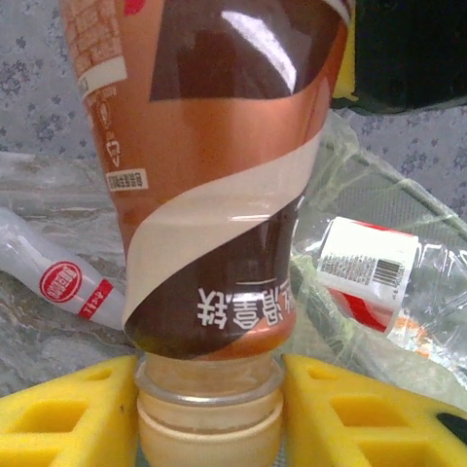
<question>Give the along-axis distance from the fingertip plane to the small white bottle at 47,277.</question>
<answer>247 millimetres</answer>
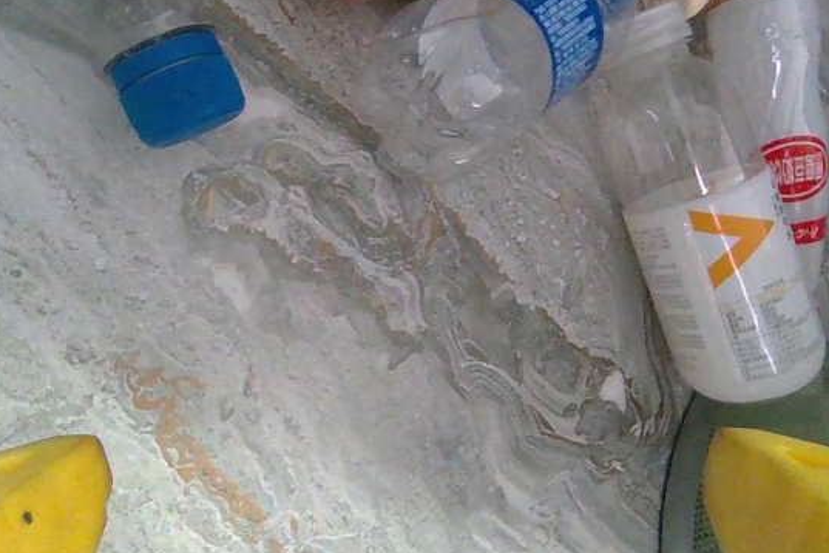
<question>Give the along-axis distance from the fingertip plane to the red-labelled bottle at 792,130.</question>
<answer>258 millimetres</answer>
